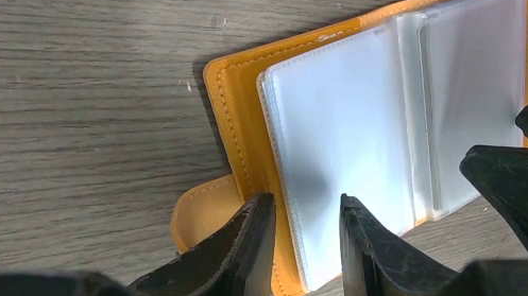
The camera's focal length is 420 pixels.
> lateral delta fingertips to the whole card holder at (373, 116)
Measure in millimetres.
right 26 mm
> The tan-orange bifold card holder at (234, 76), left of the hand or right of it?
left
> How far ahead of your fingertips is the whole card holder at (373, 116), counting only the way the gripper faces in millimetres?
31 mm
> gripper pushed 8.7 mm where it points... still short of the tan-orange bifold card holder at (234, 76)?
yes
